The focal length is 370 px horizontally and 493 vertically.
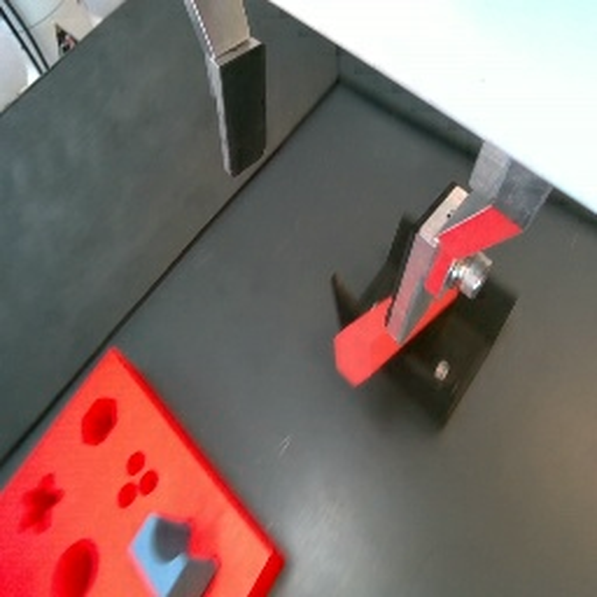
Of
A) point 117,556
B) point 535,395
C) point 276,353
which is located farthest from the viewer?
point 276,353

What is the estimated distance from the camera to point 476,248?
96 millimetres

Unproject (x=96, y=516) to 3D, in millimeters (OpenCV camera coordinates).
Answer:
(-167, 138, 309)

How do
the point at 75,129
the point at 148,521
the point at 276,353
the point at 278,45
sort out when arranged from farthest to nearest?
1. the point at 278,45
2. the point at 75,129
3. the point at 276,353
4. the point at 148,521

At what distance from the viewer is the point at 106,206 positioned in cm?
43.0

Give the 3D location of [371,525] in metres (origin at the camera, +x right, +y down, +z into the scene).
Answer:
(0.067, 0.141, 0.305)

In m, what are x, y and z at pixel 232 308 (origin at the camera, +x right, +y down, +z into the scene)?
(-0.068, 0.007, 0.422)

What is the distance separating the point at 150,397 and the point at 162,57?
0.306m

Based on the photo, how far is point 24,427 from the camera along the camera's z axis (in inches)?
16.38

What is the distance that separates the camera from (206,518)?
28.8cm

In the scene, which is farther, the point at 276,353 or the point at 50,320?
the point at 50,320

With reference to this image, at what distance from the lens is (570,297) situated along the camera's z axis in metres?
0.339

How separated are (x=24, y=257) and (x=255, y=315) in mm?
263

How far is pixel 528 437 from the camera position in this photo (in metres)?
0.303

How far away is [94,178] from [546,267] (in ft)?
1.617

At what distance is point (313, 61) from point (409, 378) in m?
0.367

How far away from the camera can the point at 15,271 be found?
0.402 meters

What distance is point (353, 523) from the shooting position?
309mm

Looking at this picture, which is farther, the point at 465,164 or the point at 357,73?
the point at 357,73

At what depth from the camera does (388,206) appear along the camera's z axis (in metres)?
0.427

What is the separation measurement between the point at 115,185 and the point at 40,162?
77 millimetres

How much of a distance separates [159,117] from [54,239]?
6.36 inches

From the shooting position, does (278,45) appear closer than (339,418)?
No
